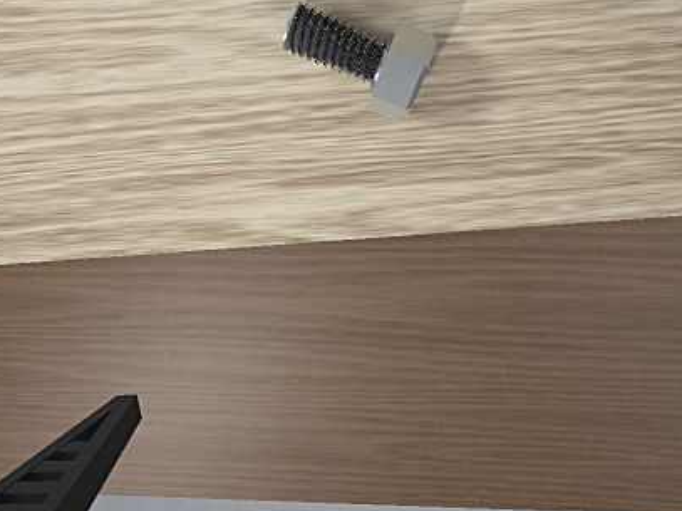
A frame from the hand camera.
dist the bolt @ (352, 52) to the surface at (22, 289)?
(A) 44 cm
(B) 20 cm
(C) 4 cm
(D) 9 cm
Answer: B
how far away is the surface at (148, 20) from the camera in this shot
(A) 65 cm
(B) 43 cm
(C) 18 cm
(D) 28 cm
Answer: D
Checking: how far is the bolt @ (352, 52) from my camera right now?
(A) 50 cm
(B) 6 cm
(C) 13 cm
(D) 25 cm
Answer: D
How far away from the viewer does the surface at (116, 354) sit?
(A) 35 cm
(B) 55 cm
(C) 88 cm
(D) 22 cm
Answer: A
How far does the surface at (268, 175) sit from the surface at (195, 295)?
(A) 7 cm
(B) 12 cm
(C) 4 cm
(D) 21 cm
Answer: A
60 cm — is the surface at (240, 248) closer than that to the camera?
(A) Yes
(B) No
Answer: A
How far is the surface at (195, 295) from me, looking through this camera?
(A) 33 cm
(B) 18 cm
(C) 10 cm
(D) 6 cm
Answer: A
